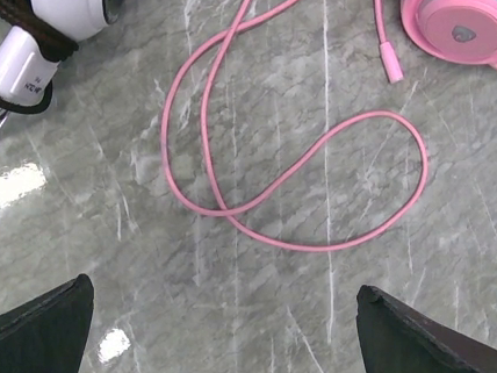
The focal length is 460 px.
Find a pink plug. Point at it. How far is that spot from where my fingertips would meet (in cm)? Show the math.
Where the fingertips would meet: at (225, 293), depth ≈ 14.9 cm
Pink plug: at (390, 62), depth ≈ 35.5 cm
Forward = object depth - fingertip depth = 35.5 - 14.9 = 20.6 cm
Right of the fingertips ≈ 12.2 cm
Down from the fingertips ≈ -15.6 cm
Distance = sqrt(forward^2 + right^2 + down^2) = sqrt(20.6^2 + 12.2^2 + (-15.6)^2) = 28.6 cm
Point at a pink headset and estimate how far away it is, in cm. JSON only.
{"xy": [470, 9], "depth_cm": 29.3}
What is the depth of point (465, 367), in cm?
8.4
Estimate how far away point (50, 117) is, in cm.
28.8
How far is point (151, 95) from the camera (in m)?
0.31
